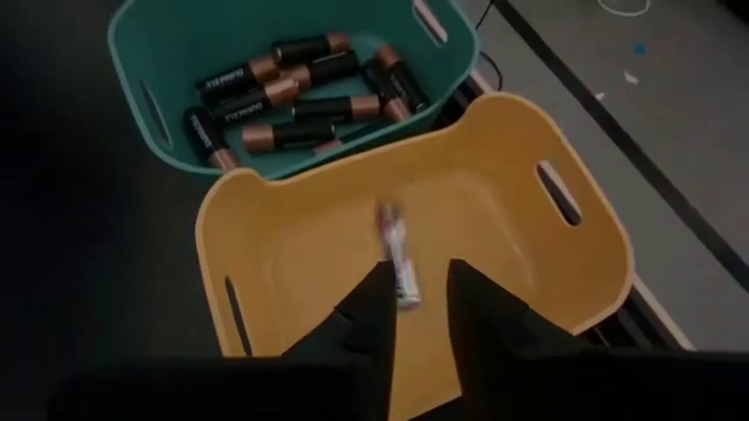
In this image, the farther of the teal bin at [180, 40] and the yellow bin at [287, 232] from the gripper's fingertips is the teal bin.
Relative to the small dark cylindrical battery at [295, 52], the teal bin at [180, 40] is on the left in the image.
the on-screen vertical direction for getting the small dark cylindrical battery to the yellow bin at [287, 232] is down
